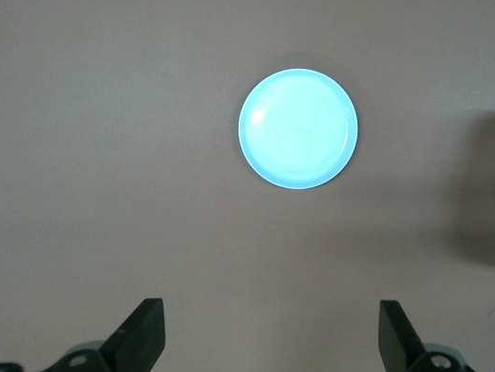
- how much further forward from fingertips to the light-blue plate at [298, 124]
Report lengths in cm. Roughly is fine.
- The approach-axis offset between the TCP and the light-blue plate at [298, 124] is 43 centimetres.
- In the photo, does the light-blue plate at [298, 124] appear to the left of the hand? (Y/N)
- N
- Looking through the gripper camera, what's the vertical distance between the gripper's aim line and the light-blue plate at [298, 124]? Report lengths in cm. Roughly is fine.
- Relative to where the jaws point in the wrist view, the light-blue plate at [298, 124] is 12 centimetres up.
